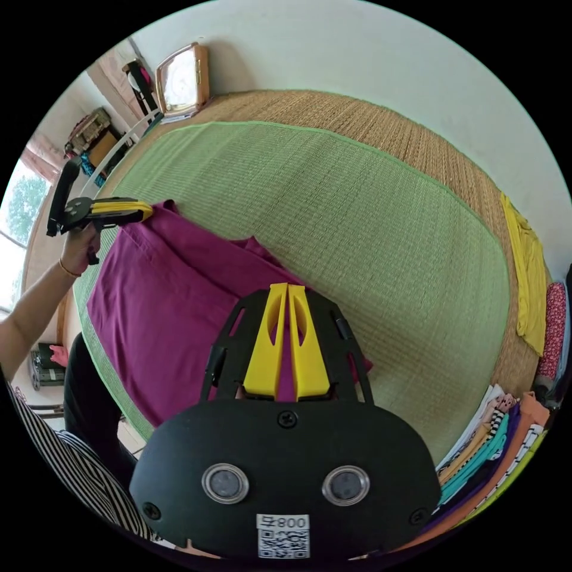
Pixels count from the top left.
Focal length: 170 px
How far apart are the spot at pixel (173, 353) and the spot at pixel (309, 185) in real space, point to point (cm)? Format: JSON
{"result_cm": 28.1}
Let me know the depth of the spot at pixel (169, 347). Answer in cm. Format: JSON
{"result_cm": 17.5}
Distance of the spot at pixel (309, 185) from the lens (cm)? Format: JSON
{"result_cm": 19.7}
Estimate depth: the spot at pixel (211, 332). Answer in cm. Format: JSON
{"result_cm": 17.0}
Estimate the camera's range to the spot at pixel (390, 311). Answer in cm. Format: JSON
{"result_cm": 15.7}
